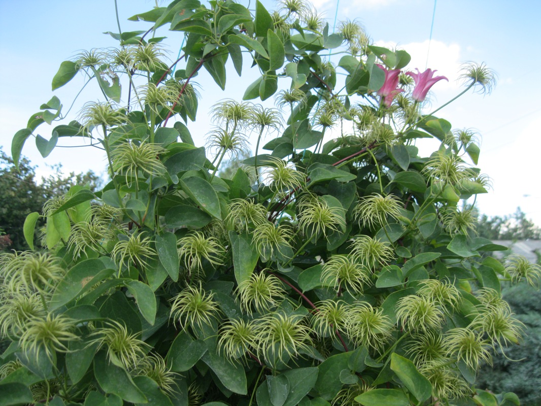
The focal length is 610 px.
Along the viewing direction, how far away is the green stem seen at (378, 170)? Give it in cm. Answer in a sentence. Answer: I'd say 80.4 cm.
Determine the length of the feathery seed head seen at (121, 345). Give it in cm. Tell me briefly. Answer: Roughly 5.3 cm at its longest.
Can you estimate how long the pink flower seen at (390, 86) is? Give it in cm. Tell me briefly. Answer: About 5.1 cm, I think.
